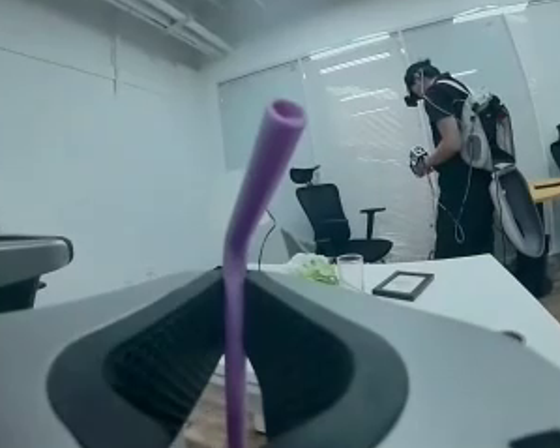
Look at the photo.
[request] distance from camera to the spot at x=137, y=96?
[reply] Around 2.3 meters
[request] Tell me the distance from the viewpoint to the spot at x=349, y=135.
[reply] Around 2.7 meters
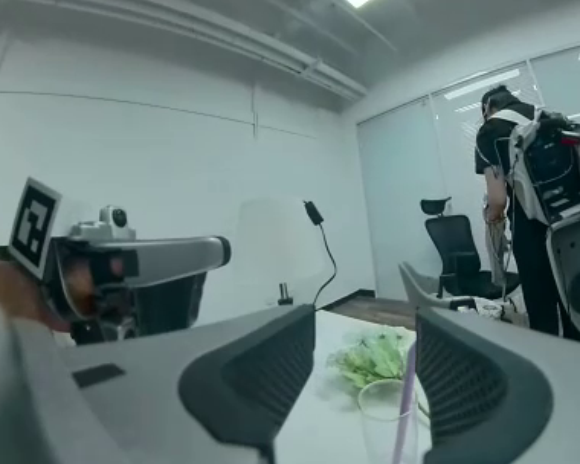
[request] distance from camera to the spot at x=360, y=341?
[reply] Around 0.4 meters
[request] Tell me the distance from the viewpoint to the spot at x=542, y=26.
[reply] Around 0.7 meters
